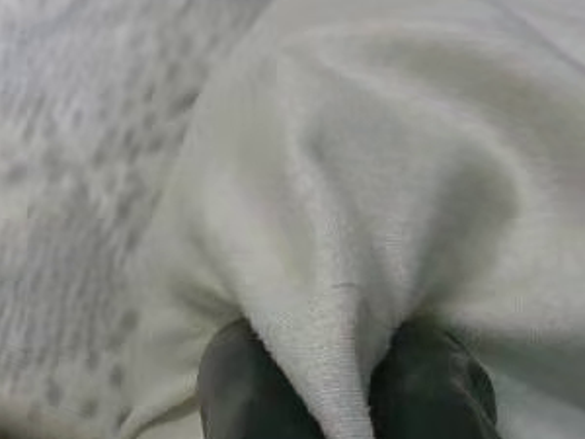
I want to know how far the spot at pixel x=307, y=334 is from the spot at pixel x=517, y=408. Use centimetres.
About 3.5 cm.
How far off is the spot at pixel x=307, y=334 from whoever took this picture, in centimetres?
Roughly 7.2 cm.
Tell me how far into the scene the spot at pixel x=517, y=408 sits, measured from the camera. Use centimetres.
About 9.3 cm.
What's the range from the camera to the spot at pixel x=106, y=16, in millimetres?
Roughly 508 mm.
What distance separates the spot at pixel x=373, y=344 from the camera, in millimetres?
About 77 mm.
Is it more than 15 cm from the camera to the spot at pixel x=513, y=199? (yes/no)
no
